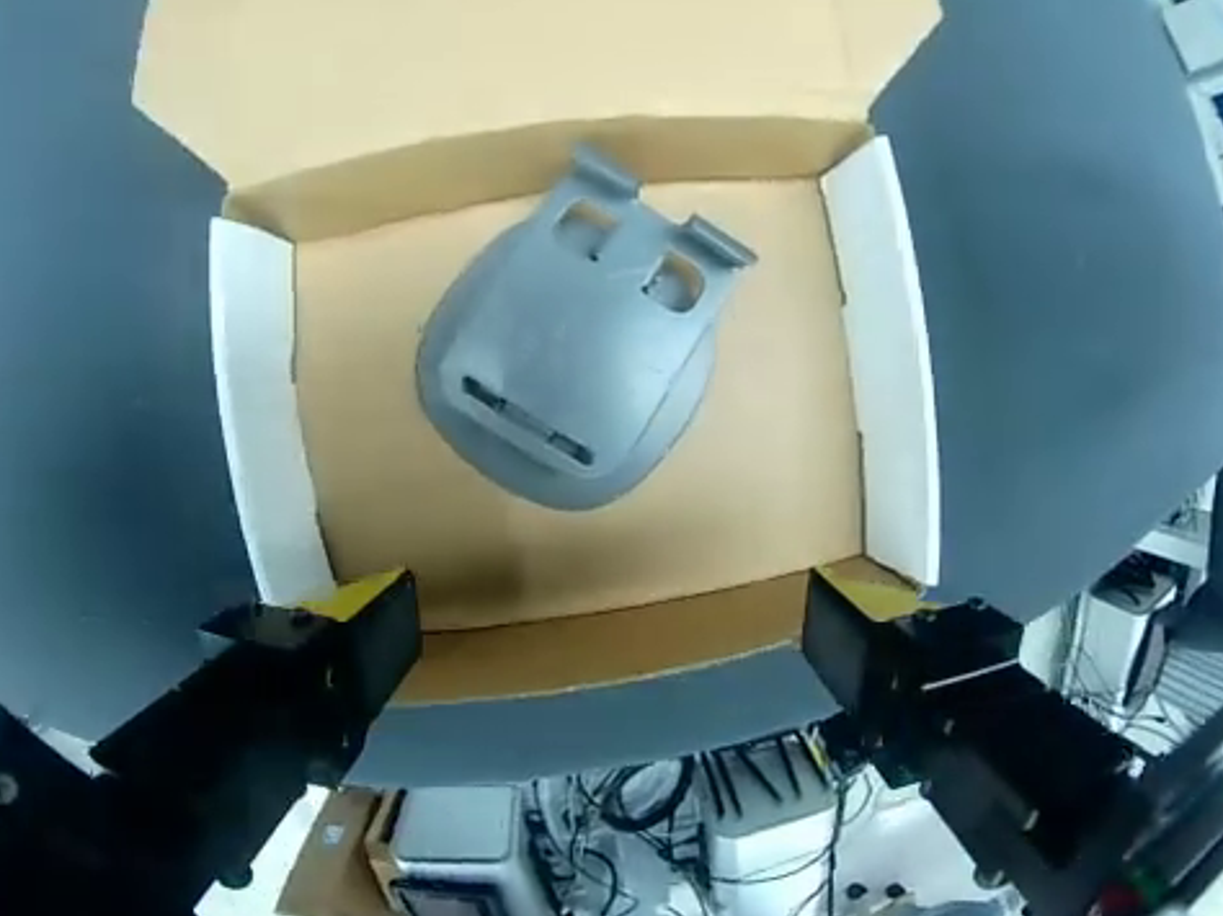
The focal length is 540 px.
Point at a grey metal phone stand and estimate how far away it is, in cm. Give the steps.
Position in the image: (566, 359)
Opposite edges: (493, 478), (656, 212)
Size in the image = sqrt((656 - 493)**2 + (478 - 212)**2) = 312 px
Physical size ~ 9.8 cm
Distance from the camera = focal length * physical size / size in the image = 540 * 9.8 / 312 = 17.0 cm
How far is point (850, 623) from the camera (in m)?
0.09
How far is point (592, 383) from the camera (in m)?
0.16
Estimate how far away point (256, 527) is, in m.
0.13
